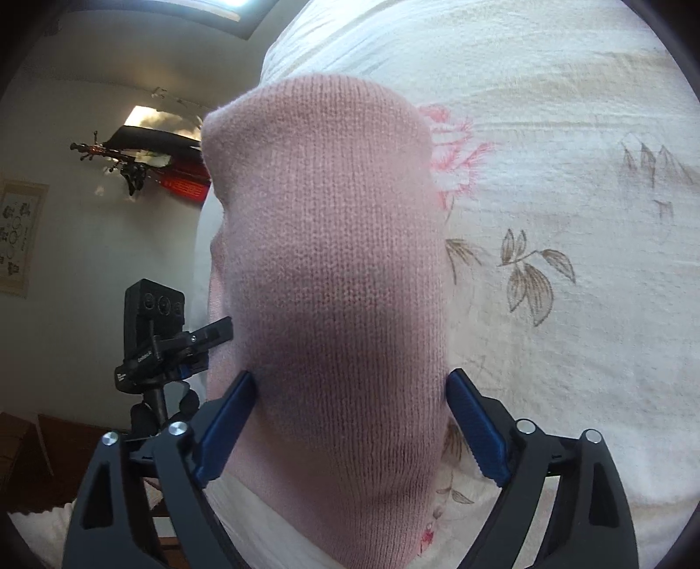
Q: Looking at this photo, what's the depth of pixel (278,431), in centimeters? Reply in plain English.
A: The distance from the camera to pixel (278,431) is 11.4 cm.
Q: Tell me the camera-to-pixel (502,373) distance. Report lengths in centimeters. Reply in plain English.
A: The camera is separated from pixel (502,373) by 11.8 cm.
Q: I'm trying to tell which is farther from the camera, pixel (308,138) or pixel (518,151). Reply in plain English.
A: Measured from the camera, the farther of pixel (308,138) and pixel (518,151) is pixel (518,151).
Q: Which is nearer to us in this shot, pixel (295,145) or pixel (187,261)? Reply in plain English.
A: Comparing pixel (295,145) and pixel (187,261), the smaller distance from the camera belongs to pixel (295,145).
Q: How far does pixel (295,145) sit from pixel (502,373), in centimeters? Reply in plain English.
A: The real-world distance between pixel (502,373) and pixel (295,145) is approximately 14.2 cm.
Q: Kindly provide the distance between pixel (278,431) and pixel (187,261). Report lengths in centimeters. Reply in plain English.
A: distance from pixel (278,431) to pixel (187,261) is roughly 208.4 cm
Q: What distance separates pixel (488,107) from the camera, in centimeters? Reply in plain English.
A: The range from the camera to pixel (488,107) is 12.3 cm.
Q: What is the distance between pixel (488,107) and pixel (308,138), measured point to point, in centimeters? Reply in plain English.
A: From pixel (488,107) to pixel (308,138) it is 12.3 cm.
